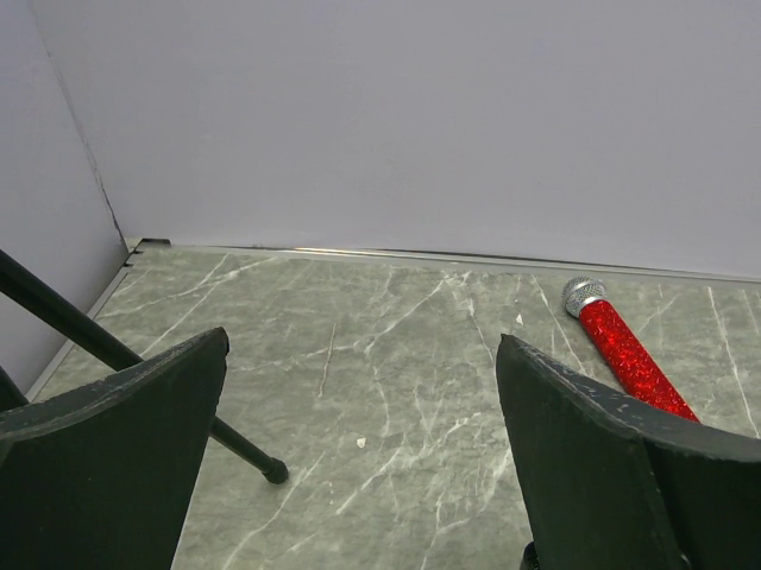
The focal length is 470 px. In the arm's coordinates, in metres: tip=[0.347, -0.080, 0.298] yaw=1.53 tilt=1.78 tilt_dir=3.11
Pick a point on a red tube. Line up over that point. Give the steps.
Red tube: pixel (637, 373)
Going straight down, the gripper lands: below the image
Offset right in the image ≈ 0.283 m
Offset up in the image ≈ 0.211 m
Image right, in the arm's axes = (cos(yaw), sin(yaw)) = (cos(1.53), sin(1.53)) = (0.041, 0.999)
Image up, in the arm's axes = (-sin(yaw), cos(yaw)) = (-0.999, 0.041)
Move = offset right · image right + offset up · image up = 0.283 · (0.041, 0.999) + 0.211 · (-0.999, 0.041) = (-0.199, 0.291) m
New position = tip + move = (0.347, -0.080) + (-0.199, 0.291) = (0.148, 0.211) m
Length of the move = √((-0.199)² + 0.291²) = 0.353 m
Lined up to begin with (within 0.02 m)? 0.353 ≥ 0.02, so no
